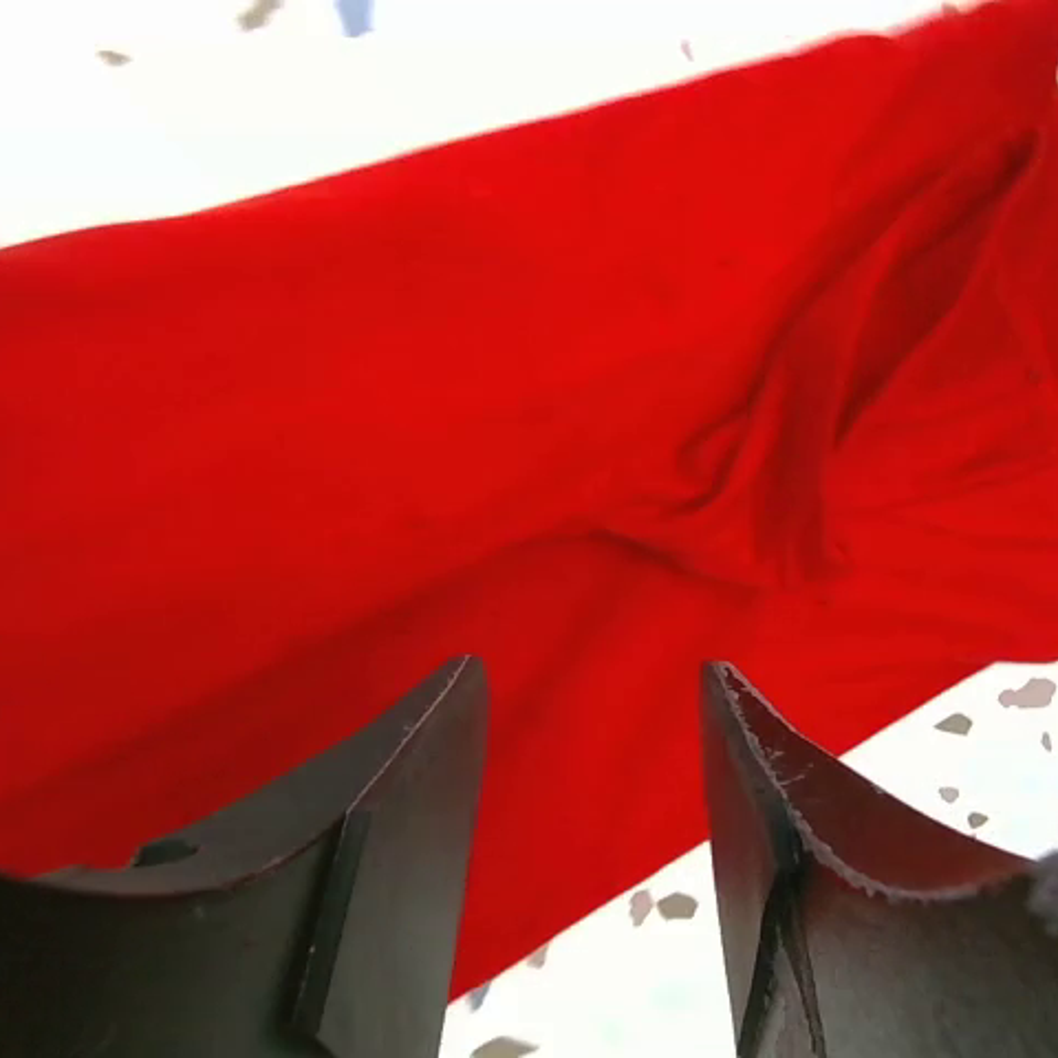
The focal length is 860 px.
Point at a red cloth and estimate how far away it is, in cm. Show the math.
Pixel: (616, 395)
Edge pixels: (425, 153), (605, 899)
Size in the image = sqrt((605 - 425)**2 + (899 - 153)**2) = 767 px
True size ~ 20.3 cm
Depth = focal length * true size / size in the image = 860 * 20.3 / 767 = 22.8 cm
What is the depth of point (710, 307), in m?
0.251
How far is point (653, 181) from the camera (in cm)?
24.3
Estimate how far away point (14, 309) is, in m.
0.178
